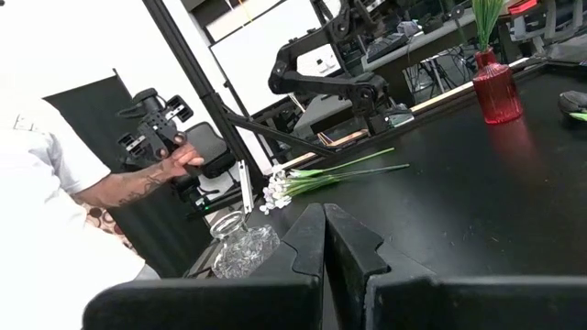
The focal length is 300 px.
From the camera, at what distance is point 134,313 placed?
0.035 m

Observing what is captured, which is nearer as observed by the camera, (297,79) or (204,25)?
(297,79)

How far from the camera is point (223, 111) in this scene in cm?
76.3

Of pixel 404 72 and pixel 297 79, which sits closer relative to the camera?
pixel 297 79

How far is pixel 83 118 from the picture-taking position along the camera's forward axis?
2.102m

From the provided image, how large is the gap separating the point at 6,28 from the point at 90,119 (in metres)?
0.856

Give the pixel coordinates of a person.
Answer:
(64, 220)

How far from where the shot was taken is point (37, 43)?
2.202m

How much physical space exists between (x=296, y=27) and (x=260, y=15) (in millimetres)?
425

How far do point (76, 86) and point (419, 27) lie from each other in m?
2.502

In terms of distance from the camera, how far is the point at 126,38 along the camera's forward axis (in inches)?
108.81

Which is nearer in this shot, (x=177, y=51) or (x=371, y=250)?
(x=371, y=250)

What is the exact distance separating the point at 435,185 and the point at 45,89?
2741 mm

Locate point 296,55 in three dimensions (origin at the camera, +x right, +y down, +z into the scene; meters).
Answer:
(-0.008, -0.283, 0.761)

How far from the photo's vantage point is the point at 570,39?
8.494 feet

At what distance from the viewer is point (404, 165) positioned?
557 mm

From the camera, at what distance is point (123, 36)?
108.14 inches

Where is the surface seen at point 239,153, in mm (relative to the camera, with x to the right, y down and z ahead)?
(-160, -32, 795)
